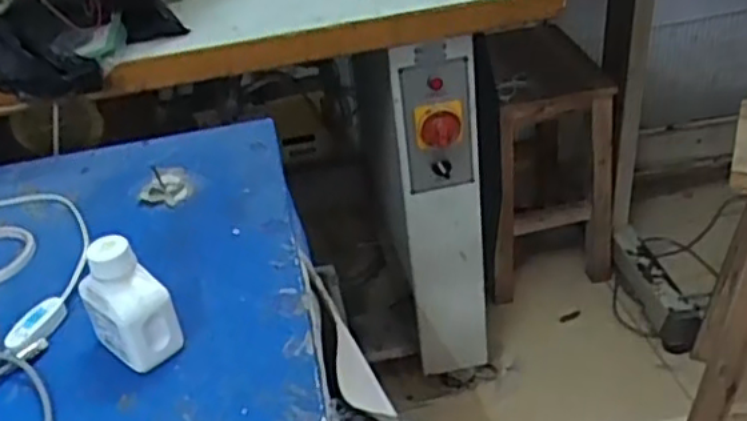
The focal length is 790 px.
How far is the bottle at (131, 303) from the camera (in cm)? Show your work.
Edges: (88, 246), (175, 354)
True size ≈ 10.1 cm
Apparent size = √((175 - 88)² + (354 - 246)²) = 139 px
Distance from the camera = focal length × true size / apparent size = 790 × 10.1 / 139 = 57.4 cm
